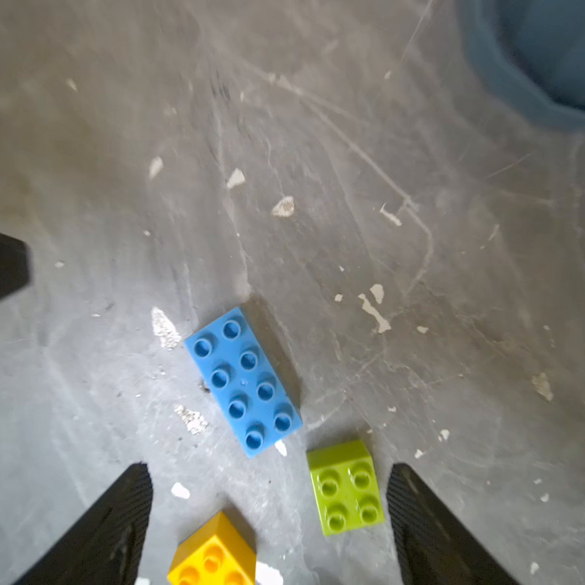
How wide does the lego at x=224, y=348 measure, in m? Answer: 0.031
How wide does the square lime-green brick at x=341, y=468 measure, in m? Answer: 0.030
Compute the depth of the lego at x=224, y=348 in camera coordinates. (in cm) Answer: 15.7
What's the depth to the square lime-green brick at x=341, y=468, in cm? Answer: 15.9
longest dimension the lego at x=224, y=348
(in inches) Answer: 2.4
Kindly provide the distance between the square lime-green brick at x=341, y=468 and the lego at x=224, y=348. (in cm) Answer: 7.9
